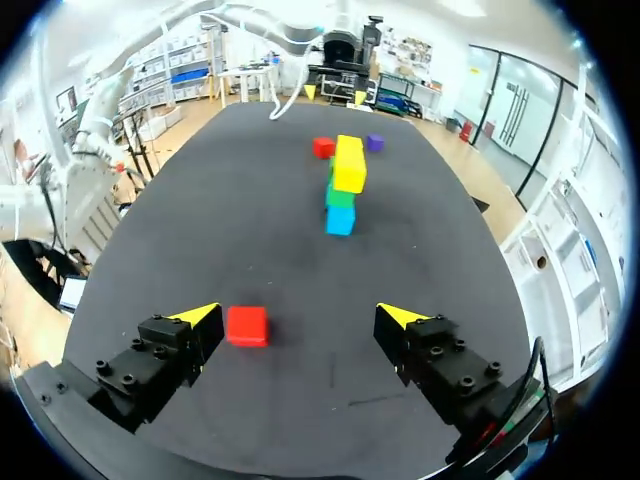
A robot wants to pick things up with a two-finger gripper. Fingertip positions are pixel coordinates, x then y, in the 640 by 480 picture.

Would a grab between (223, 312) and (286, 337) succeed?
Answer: Yes

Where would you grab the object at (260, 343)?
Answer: [[222, 329], [280, 331]]

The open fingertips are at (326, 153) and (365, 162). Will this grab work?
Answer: Yes

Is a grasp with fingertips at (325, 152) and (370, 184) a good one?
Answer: Yes

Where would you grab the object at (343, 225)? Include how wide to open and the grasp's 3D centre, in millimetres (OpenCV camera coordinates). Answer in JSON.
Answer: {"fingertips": [[319, 165], [370, 176]], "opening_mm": 67, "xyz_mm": [50, -79, 260]}

